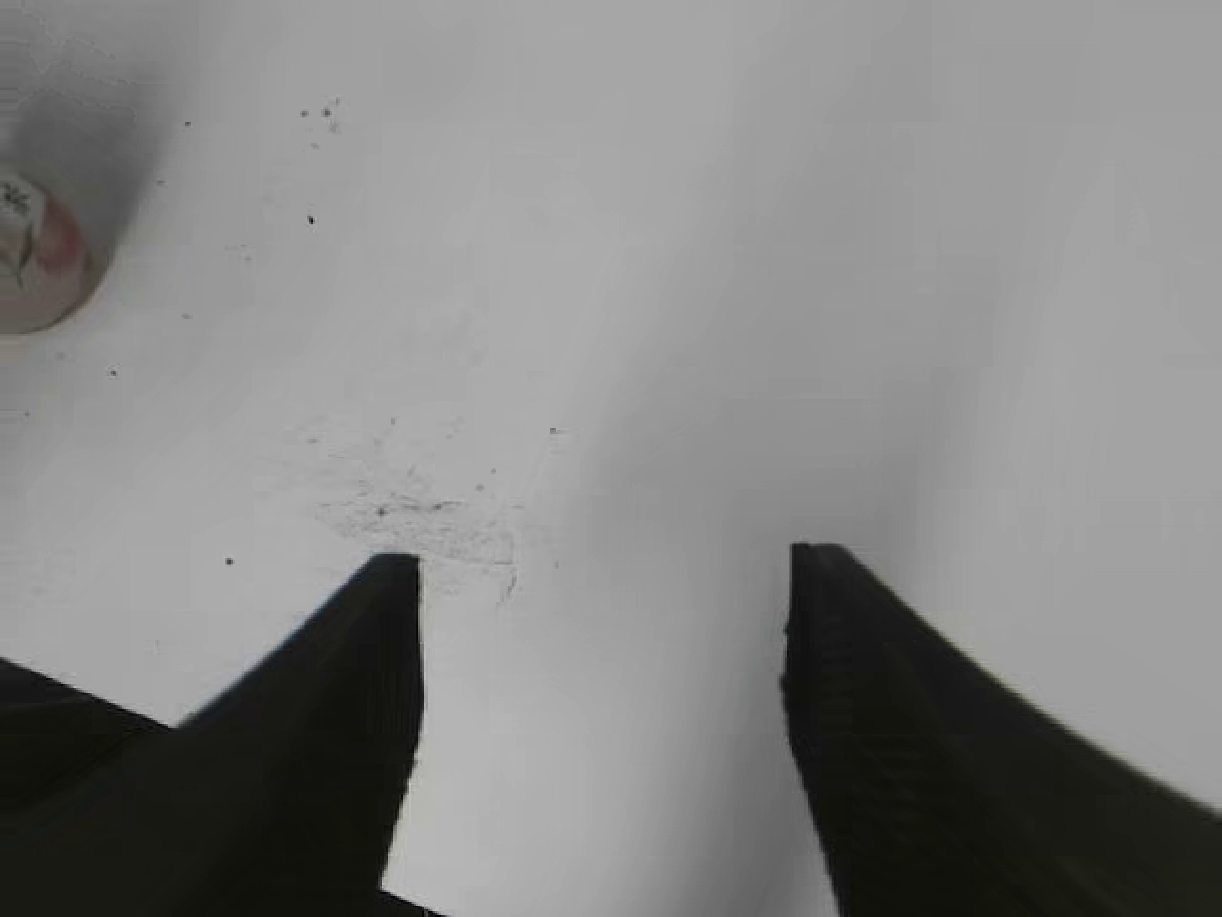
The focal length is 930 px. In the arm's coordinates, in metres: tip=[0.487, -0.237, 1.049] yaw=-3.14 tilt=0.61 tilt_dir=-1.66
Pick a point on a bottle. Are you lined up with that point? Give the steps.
Bottle: pixel (29, 258)
Going straight down, the gripper lands at: (550, 604)
Offset right in the image: about -0.198 m
Offset up in the image: about 0.130 m
Image right, in the arm's axes = (cos(yaw), sin(yaw)) = (cos(-3.14), sin(-3.14)) = (-1.000, -0.002)
Image up, in the arm's axes = (-sin(yaw), cos(yaw)) = (0.002, -1.000)
Move = offset right * image right + offset up * image up = -0.198 * (-1.000, -0.002) + 0.130 * (0.002, -1.000) = (0.198, -0.130) m
Goal = tip + move = (0.487, -0.237) + (0.198, -0.130) = (0.685, -0.367) m
Distance to move = sqrt(0.198^2 + (-0.130)^2) = 0.237 m
Lined up (within 0.02 m)? 0.237 >= 0.02, so no
